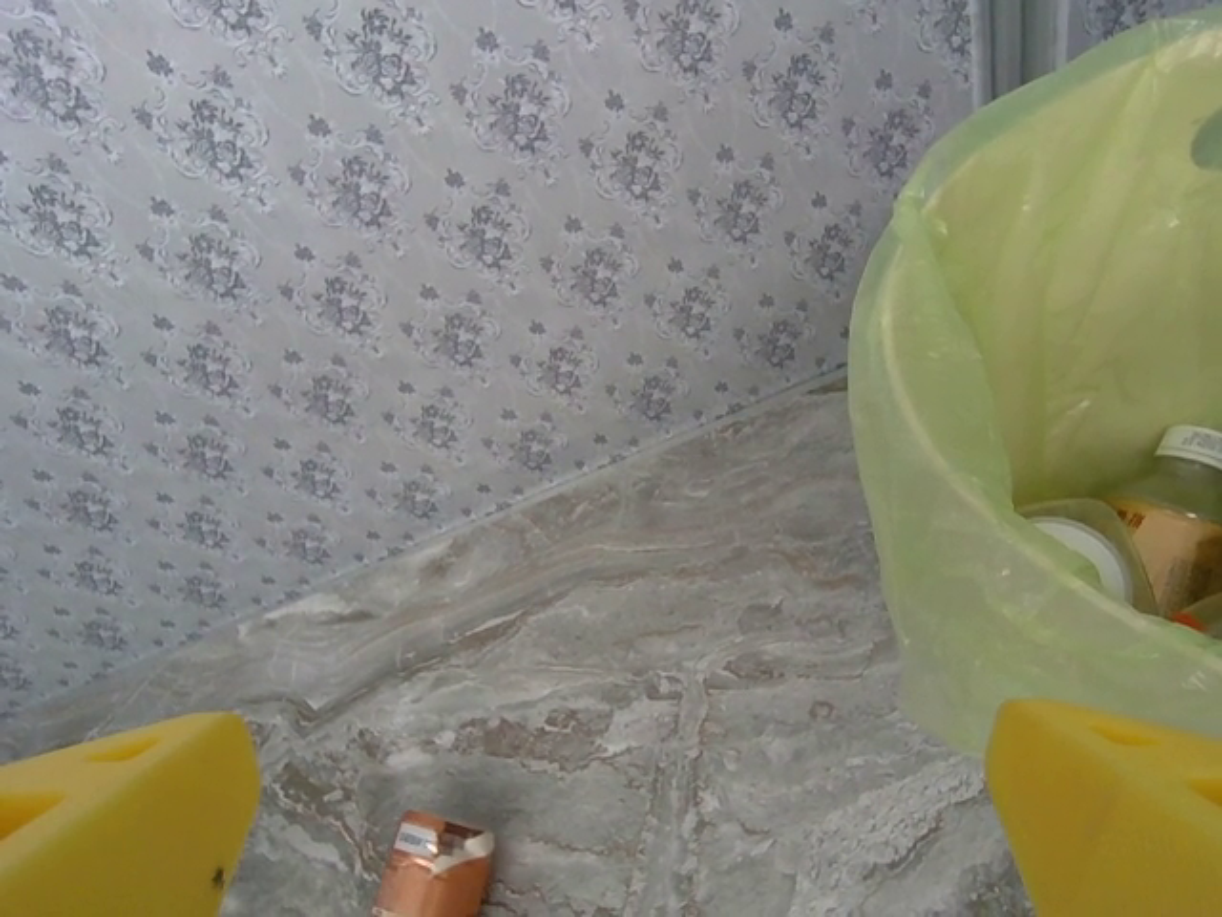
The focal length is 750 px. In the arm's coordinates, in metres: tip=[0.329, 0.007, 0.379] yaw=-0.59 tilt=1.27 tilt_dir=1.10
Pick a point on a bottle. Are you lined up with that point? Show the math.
Bottle: pixel (1169, 507)
Going straight down, the gripper lands: below the image
Gap right in the image ≈ 0.175 m
Gap up in the image ≈ 0.183 m
Image right, in the arm's axes = (cos(yaw), sin(yaw)) = (cos(-0.59), sin(-0.59)) = (0.831, -0.556)
Image up, in the arm's axes = (-sin(yaw), cos(yaw)) = (0.556, 0.831)
Move = gap right · image right + gap up · image up = 0.175 · (0.831, -0.556) + 0.183 · (0.556, 0.831) = (0.247, 0.055) m
Target = tip + move = (0.329, 0.007) + (0.247, 0.055) = (0.576, 0.062) m
Length of the move = √(0.247² + 0.055²) = 0.253 m
Lined up (within 0.02 m)? 0.253 ≥ 0.02, so no
